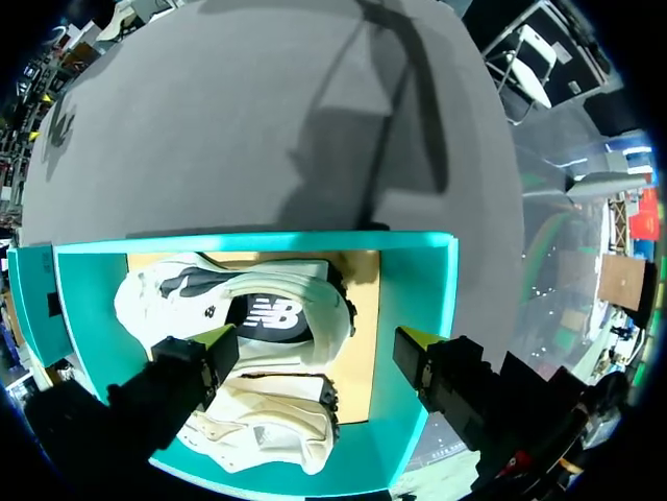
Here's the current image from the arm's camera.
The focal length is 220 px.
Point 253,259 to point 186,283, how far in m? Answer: 0.086 m
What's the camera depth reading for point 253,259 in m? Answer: 0.238 m
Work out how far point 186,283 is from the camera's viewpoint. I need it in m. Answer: 0.166 m
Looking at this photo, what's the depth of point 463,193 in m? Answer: 0.255 m
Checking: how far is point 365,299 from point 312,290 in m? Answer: 0.109 m
